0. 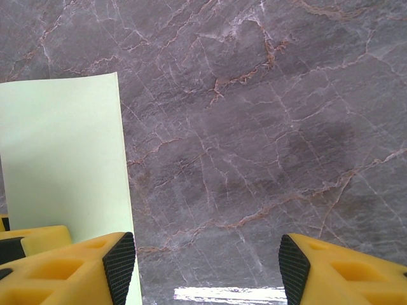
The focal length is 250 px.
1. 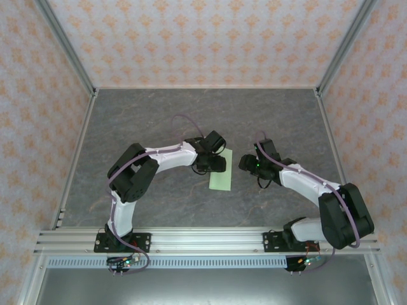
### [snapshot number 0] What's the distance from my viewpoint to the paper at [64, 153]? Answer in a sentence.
The z-distance from the camera to the paper at [64, 153] is 17.4 centimeters.

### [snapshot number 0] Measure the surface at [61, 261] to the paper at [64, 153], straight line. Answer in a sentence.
Measured point to point, the surface at [61, 261] and the paper at [64, 153] are 12.3 centimeters apart.

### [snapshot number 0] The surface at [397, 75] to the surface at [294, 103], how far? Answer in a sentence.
A string stretched from the surface at [397, 75] to the surface at [294, 103] would measure 4.1 centimeters.

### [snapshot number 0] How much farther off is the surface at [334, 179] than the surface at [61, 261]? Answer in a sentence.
The range offset of the surface at [334, 179] beyond the surface at [61, 261] is 4.1 centimeters.

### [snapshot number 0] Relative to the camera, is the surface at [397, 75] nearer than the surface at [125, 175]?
yes

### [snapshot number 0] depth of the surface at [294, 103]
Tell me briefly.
The depth of the surface at [294, 103] is 11.6 centimeters.

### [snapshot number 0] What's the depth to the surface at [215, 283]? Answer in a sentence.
The distance between the camera and the surface at [215, 283] comes out to 13.4 centimeters.

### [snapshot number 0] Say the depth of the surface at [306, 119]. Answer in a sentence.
The camera sees the surface at [306, 119] at a depth of 11.4 centimeters.

